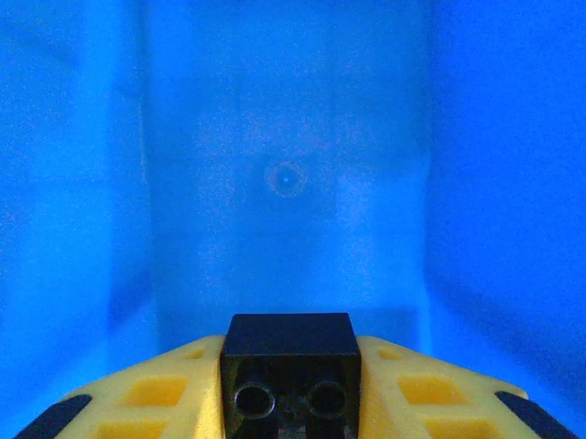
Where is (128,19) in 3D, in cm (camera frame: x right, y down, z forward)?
(-6.2, -7.9, 13.9)

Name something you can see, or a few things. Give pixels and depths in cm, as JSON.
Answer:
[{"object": "small black cube", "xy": [291, 340], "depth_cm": 8.3}]

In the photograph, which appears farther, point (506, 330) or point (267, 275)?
point (267, 275)

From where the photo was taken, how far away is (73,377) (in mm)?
107

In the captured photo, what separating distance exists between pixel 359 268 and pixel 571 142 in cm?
9.7

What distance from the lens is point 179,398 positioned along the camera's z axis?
6.9cm

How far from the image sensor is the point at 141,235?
15.5 centimetres

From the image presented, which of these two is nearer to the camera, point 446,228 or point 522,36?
point 522,36

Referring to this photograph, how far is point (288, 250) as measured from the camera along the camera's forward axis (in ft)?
0.54

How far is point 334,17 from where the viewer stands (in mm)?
152

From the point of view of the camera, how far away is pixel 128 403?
2.49 inches

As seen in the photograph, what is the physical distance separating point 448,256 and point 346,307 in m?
0.05

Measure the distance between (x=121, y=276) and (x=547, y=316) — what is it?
0.457 ft

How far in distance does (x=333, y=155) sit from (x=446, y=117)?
0.05 meters

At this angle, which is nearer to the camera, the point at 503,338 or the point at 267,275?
the point at 503,338

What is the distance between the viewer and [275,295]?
16.7cm

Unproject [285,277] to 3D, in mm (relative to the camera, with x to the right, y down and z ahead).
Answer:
(-1, 26, 166)

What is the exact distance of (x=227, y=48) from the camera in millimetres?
152
